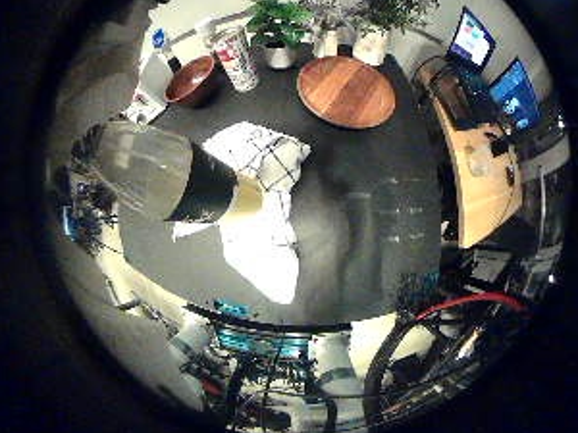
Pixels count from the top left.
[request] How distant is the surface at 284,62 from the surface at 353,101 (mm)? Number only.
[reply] 229
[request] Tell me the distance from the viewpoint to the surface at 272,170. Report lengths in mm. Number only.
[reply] 267
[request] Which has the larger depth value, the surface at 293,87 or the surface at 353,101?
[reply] surface at 293,87
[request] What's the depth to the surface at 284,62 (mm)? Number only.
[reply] 246
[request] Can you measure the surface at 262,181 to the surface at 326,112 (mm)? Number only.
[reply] 205
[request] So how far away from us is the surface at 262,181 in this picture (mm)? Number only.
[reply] 278
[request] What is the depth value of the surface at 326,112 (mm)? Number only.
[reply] 249
